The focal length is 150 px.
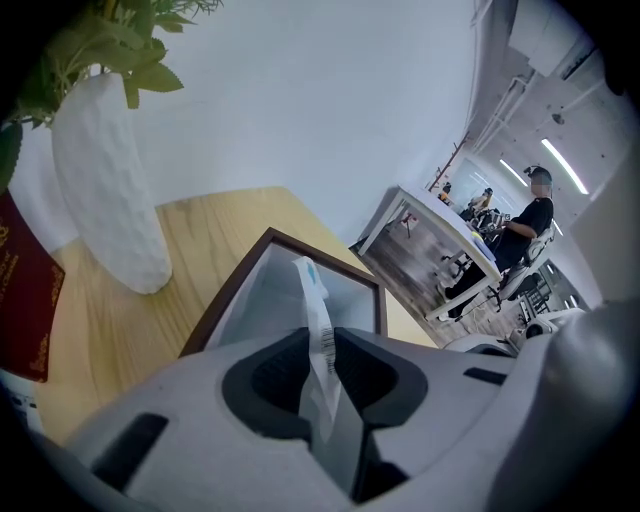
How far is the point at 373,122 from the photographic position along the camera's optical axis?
40.7 centimetres

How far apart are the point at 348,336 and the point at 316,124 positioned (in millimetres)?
432

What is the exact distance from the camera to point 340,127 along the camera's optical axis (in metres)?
0.350

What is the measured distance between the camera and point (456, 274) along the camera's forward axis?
2.114m

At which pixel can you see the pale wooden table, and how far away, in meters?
(201, 231), 0.201 meters

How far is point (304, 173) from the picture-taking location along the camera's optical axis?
40.2 centimetres

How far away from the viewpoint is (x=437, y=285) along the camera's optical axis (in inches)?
66.54

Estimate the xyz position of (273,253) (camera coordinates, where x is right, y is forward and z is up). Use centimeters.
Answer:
(-4.2, 13.4, 0.3)

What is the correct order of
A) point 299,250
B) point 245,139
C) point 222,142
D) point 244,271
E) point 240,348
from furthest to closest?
point 245,139, point 222,142, point 299,250, point 244,271, point 240,348

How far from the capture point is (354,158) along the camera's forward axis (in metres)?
0.499

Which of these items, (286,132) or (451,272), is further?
(451,272)

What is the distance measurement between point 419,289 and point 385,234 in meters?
0.867

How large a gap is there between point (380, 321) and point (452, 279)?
9.236ft

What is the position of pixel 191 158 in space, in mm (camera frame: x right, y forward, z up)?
(-218, 184, 167)

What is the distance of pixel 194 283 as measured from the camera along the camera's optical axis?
15.4 cm

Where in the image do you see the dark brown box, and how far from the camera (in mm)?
(350, 273), 140 mm

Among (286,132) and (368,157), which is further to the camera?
(368,157)

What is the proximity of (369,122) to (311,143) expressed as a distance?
25.4 centimetres

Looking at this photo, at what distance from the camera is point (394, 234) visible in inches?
83.12
